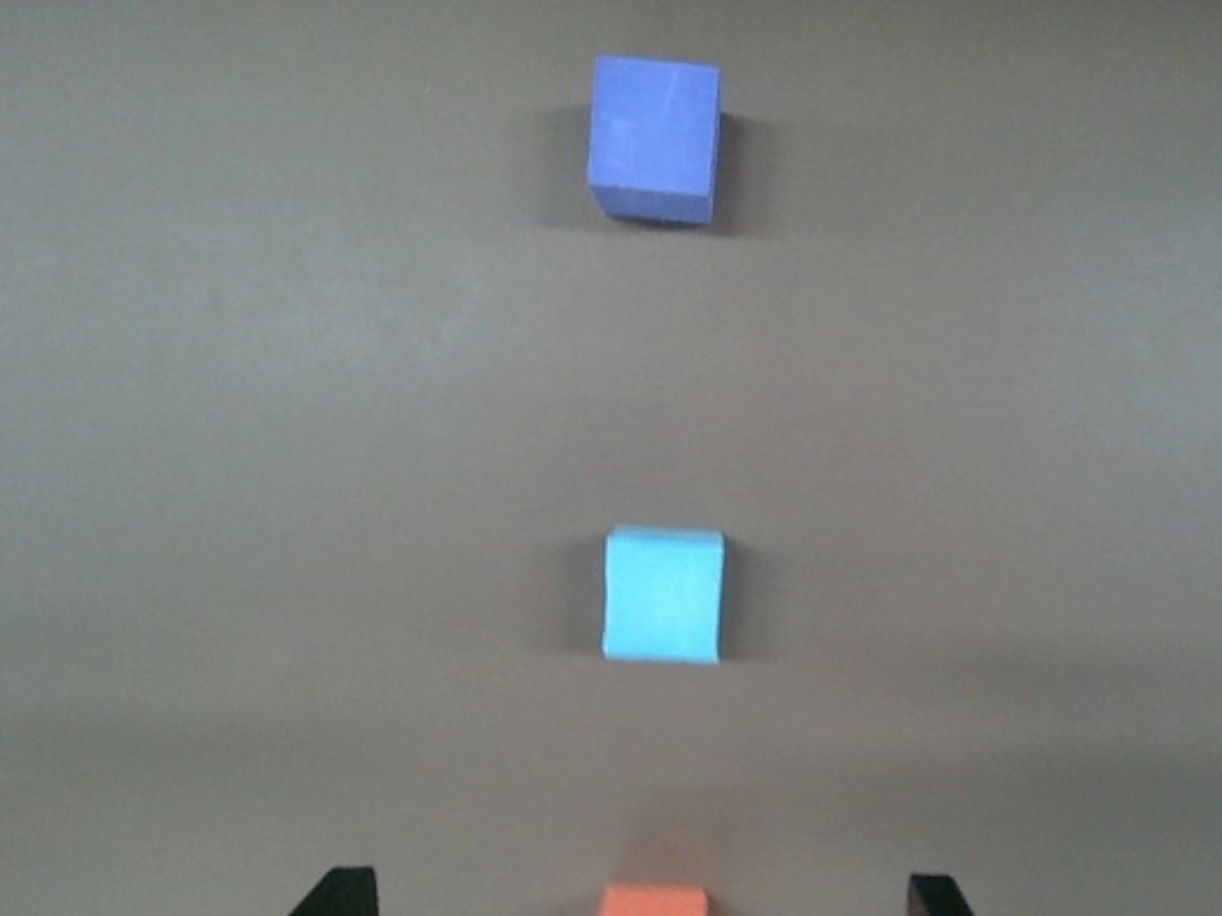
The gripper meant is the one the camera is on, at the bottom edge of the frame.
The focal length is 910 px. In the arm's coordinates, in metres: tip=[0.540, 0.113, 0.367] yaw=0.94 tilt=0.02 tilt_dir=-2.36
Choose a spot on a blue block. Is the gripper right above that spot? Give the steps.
Blue block: at (655, 110)
Spot straight below the gripper: (699, 614)
Offset right in the picture ~ -0.018 m
Offset up in the picture ~ 0.247 m
Picture right, in the arm's axes = (cos(yaw), sin(yaw)) = (cos(0.94), sin(0.94)) = (0.590, 0.808)
Picture up, in the arm's axes = (-sin(yaw), cos(yaw)) = (-0.808, 0.590)
Move = offset right * picture right + offset up * picture up = -0.018 * (0.590, 0.808) + 0.247 * (-0.808, 0.590) = (-0.210, 0.131) m
Target = tip + move = (0.540, 0.113) + (-0.210, 0.131) = (0.330, 0.244) m
Distance to move = sqrt((-0.210)**2 + 0.131**2) = 0.248 m
Lined up (within 0.02 m)? 0.248 >= 0.02, so no
